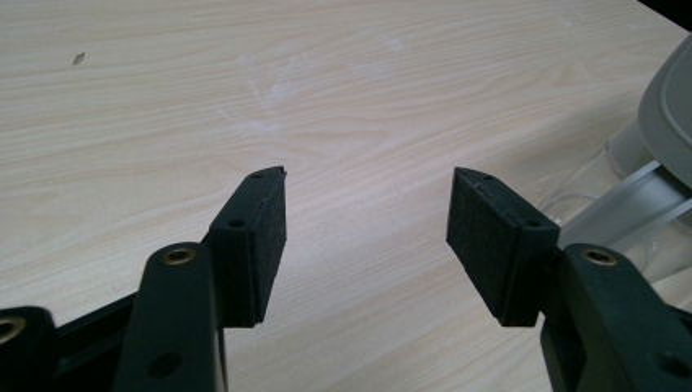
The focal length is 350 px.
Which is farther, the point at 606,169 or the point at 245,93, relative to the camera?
the point at 245,93

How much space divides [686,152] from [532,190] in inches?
4.74

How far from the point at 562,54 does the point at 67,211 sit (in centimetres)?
45.8

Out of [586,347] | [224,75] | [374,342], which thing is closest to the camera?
[586,347]

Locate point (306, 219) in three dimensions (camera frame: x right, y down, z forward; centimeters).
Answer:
(-2.3, 1.4, 20.8)

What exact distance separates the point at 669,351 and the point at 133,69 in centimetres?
31.1

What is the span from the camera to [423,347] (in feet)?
0.581

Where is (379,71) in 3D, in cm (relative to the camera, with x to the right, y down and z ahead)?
(3.0, -10.8, 30.6)

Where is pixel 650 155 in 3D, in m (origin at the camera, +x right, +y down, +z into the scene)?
(0.135, -0.017, 0.155)

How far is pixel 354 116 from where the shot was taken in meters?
0.267

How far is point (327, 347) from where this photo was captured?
6.68 inches

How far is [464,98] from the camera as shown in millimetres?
303

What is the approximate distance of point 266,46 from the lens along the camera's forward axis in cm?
30.0

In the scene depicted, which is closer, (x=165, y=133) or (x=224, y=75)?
(x=165, y=133)

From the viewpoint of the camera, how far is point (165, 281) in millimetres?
65

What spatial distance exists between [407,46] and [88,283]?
0.309 metres

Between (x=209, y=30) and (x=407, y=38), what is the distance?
0.183 m

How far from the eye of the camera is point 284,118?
254 mm

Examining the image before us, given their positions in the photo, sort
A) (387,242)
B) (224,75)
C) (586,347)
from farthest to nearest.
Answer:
(224,75)
(387,242)
(586,347)

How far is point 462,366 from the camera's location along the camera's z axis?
6.87 inches

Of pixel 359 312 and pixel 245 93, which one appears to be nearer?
pixel 359 312

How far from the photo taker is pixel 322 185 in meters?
0.225

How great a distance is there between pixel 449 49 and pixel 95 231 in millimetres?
328
